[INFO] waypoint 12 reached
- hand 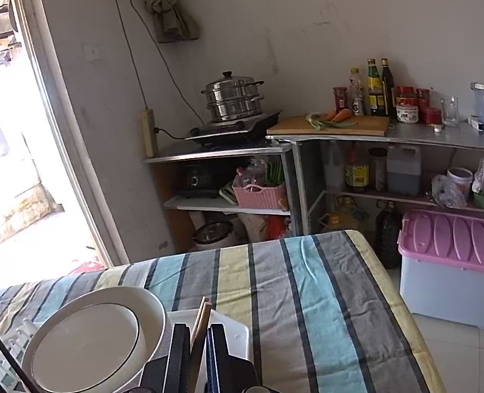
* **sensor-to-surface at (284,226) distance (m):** 1.50
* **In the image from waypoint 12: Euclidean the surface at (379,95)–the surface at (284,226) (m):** 0.78
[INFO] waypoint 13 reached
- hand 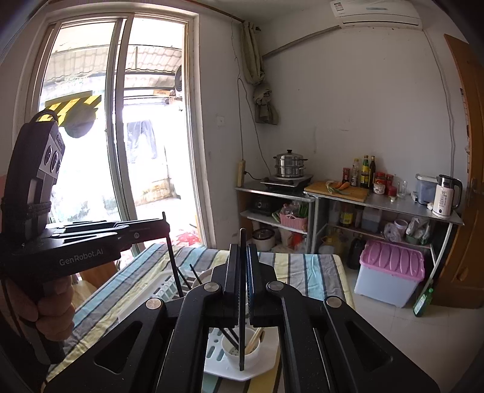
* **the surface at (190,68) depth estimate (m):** 1.21
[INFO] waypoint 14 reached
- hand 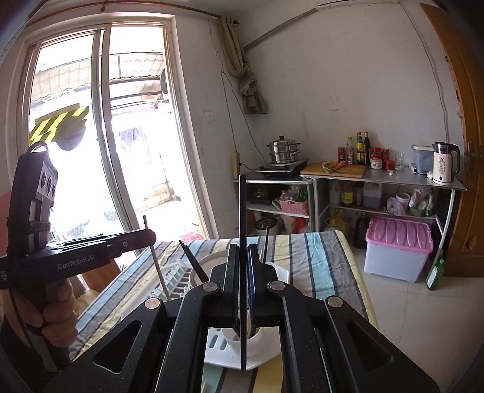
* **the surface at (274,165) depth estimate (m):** 1.44
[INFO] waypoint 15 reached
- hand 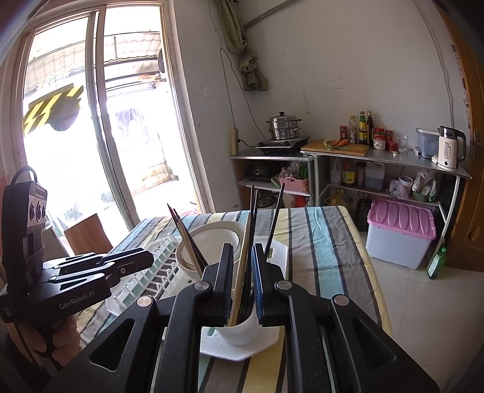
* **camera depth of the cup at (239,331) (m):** 0.20
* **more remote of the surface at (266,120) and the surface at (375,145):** surface at (266,120)
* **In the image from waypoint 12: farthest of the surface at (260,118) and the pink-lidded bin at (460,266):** surface at (260,118)
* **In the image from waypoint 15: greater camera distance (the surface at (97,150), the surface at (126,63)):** surface at (126,63)
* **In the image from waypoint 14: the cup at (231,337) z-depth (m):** 0.24
